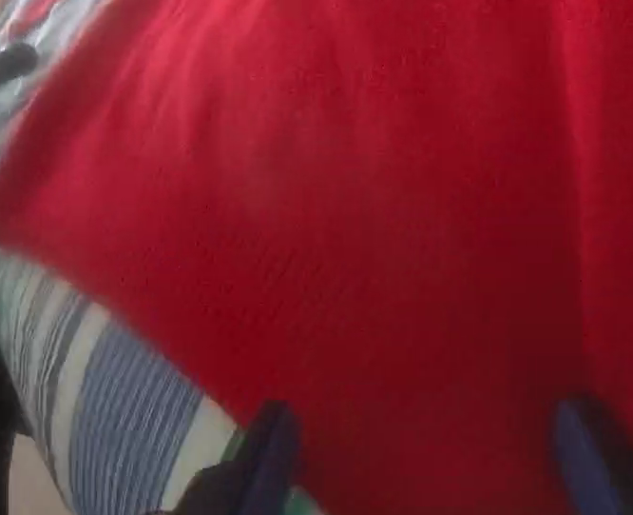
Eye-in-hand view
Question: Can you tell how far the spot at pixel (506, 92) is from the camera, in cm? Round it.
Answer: I'd estimate 12 cm.

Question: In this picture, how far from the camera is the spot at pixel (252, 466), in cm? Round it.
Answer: About 9 cm from the camera.

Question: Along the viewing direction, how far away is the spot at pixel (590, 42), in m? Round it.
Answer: It's 0.11 m away.

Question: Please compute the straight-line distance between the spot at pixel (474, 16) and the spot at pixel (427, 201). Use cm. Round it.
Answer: Somewhere around 5 cm.

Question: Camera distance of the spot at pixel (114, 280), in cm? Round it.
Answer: The camera is 19 cm from the spot at pixel (114, 280).

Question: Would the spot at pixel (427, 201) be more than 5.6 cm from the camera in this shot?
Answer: Yes.

